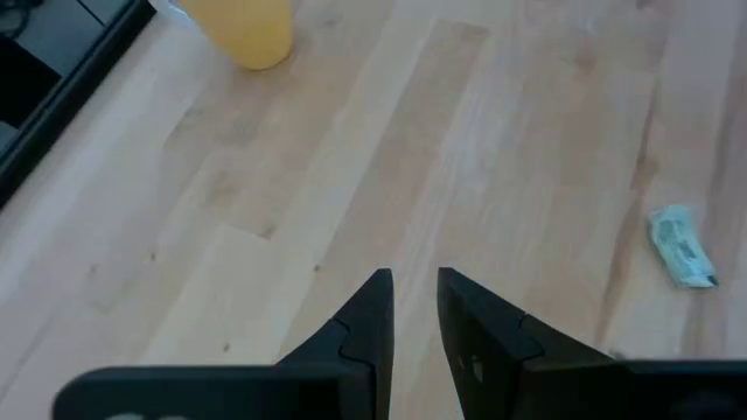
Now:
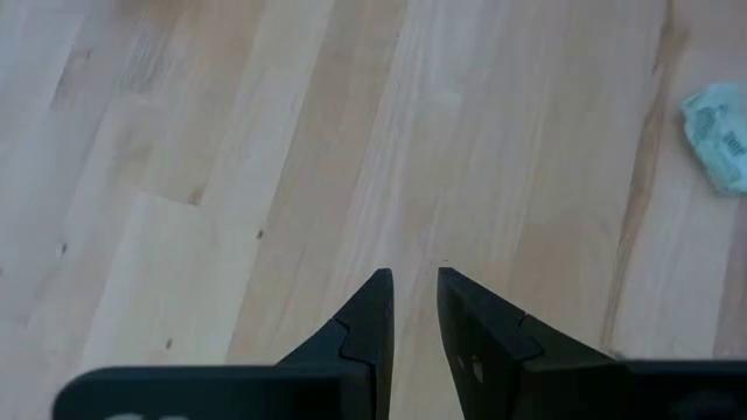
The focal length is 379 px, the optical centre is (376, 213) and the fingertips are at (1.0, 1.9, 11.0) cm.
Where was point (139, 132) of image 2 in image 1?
[230, 176]
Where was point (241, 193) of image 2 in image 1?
[305, 233]
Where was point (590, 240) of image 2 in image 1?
[577, 306]
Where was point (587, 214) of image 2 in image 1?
[576, 286]
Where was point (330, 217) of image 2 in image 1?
[376, 261]
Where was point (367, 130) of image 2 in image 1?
[413, 199]
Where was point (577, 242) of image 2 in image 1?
[566, 306]
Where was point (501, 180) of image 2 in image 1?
[512, 251]
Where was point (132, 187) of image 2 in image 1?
[217, 217]
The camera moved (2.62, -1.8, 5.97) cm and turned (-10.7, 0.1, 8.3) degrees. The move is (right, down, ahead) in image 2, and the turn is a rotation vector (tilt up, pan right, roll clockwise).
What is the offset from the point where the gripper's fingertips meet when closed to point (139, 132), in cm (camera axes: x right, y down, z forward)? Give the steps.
In image 1: (230, 176)
Lens distortion: small
Corrected for the turn = (230, 176) rotated by (10.7, -0.1, -8.3) degrees = (216, 125)
Shift in x = 216 - 139 = 77 px
Pixels from centre = 216 - 376 = -160 px
Depth = (focal length × move right - pixels from centre × move ahead) / shift = (379 × 2.62 - (-160) × 5.97) / 77 = (992.98 - (-955.2)) / 77 = 1948.18 / 77 = 25.3 cm
Right of the camera ≈ -16.0 cm
Down from the camera ≈ -5.5 cm
Offset = (right, down, depth) - fingertips = (-16.0, -5.5, 25.3) - (1.0, 1.9, 11.0) = (-17.0, -7.4, 14.3) cm
Between the fingers? no
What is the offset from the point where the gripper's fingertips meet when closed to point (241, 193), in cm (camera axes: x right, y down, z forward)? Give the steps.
In image 1: (305, 233)
Lens distortion: small
Corrected for the turn = (305, 233) rotated by (10.7, -0.1, -8.3) degrees = (302, 172)
Shift in x = 302 - 241 = 61 px
Pixels from centre = 302 - 376 = -74 px
Depth = (focal length × move right - pixels from centre × move ahead) / shift = (379 × 2.62 - (-74) × 5.97) / 61 = (992.98 - (-441.78)) / 61 = 1434.76 / 61 = 23.5 cm
Right of the camera = (x - centre x) × depth / focal length = (241 - 376) × 23.5 / 379 = -8.4 cm
Down from the camera = (y - centre y) × depth / focal length = (193 - 213) × 23.5 / 379 = -1.2 cm
Offset = (right, down, depth) - fingertips = (-8.4, -1.2, 23.5) - (1.0, 1.9, 11.0) = (-9.4, -3.1, 12.5) cm
Between the fingers? no
